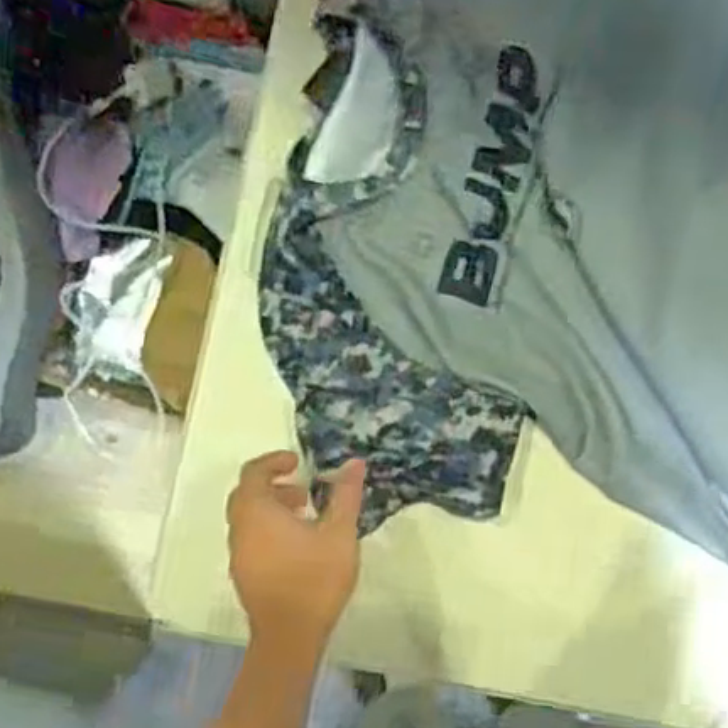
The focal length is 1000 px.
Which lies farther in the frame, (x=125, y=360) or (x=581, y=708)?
(x=125, y=360)

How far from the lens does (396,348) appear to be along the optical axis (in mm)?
743

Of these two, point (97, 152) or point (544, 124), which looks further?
point (97, 152)

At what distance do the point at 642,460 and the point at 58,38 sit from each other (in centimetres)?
81.3

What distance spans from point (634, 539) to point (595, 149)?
289mm

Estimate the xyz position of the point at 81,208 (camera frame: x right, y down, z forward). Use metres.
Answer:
(-0.315, -0.171, 1.226)

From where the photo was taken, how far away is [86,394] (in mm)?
1339

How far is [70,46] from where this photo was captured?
119.0 cm

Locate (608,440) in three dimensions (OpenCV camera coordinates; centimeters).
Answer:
(18.3, 5.7, 73.0)

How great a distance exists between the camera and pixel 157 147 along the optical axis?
4.060ft

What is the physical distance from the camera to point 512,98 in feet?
2.454

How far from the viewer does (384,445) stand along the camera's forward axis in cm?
73.4

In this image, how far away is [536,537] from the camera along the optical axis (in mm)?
733

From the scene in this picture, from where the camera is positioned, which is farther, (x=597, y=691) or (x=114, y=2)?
(x=114, y=2)

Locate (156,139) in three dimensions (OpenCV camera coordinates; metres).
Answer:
(-0.232, -0.253, 1.235)

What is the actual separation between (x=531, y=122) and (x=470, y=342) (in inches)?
6.51

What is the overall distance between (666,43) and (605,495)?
0.329 m

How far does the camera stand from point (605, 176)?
73.6 centimetres

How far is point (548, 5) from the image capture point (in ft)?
2.424

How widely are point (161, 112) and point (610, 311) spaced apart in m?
0.695

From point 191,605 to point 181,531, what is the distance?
0.055 m
